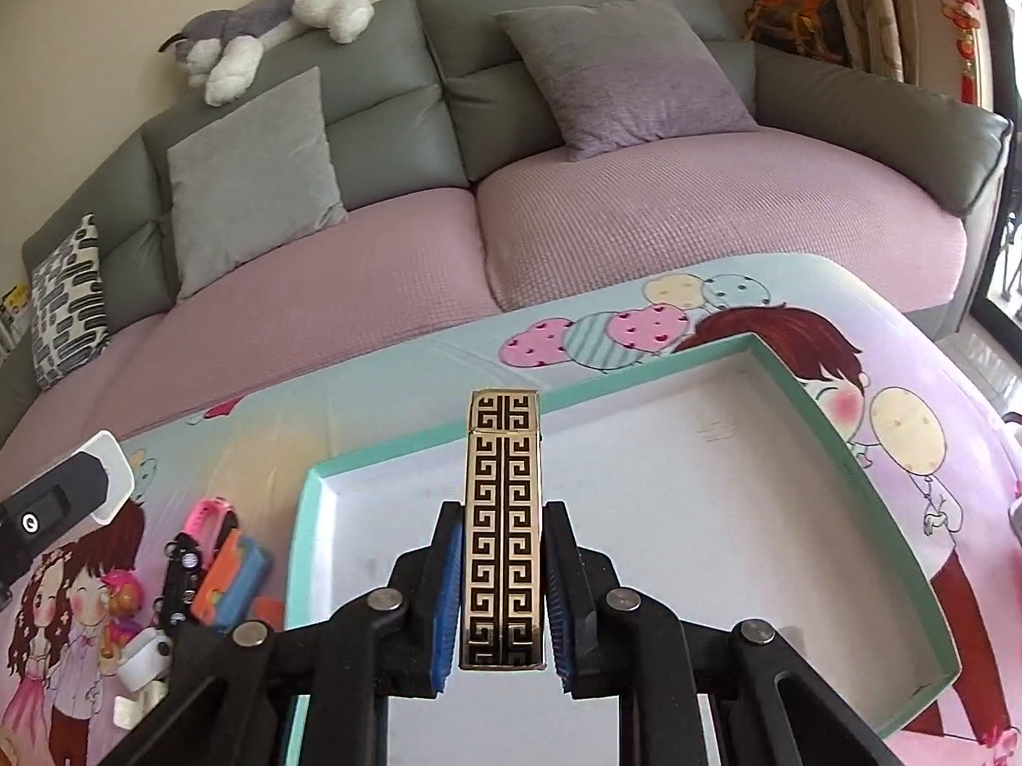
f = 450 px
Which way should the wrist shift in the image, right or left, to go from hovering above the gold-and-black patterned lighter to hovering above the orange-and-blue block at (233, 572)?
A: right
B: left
B: left
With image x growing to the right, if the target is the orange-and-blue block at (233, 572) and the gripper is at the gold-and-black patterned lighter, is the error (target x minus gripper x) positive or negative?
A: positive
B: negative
B: negative
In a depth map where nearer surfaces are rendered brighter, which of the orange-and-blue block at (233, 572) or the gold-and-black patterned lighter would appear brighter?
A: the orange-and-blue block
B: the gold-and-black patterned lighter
B: the gold-and-black patterned lighter
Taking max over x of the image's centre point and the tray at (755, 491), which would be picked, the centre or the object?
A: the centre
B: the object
B: the object
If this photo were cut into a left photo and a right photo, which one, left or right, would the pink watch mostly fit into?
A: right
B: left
B: left
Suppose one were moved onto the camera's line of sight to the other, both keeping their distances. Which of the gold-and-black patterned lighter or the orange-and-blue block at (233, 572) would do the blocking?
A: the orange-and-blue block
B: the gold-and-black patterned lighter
B: the gold-and-black patterned lighter
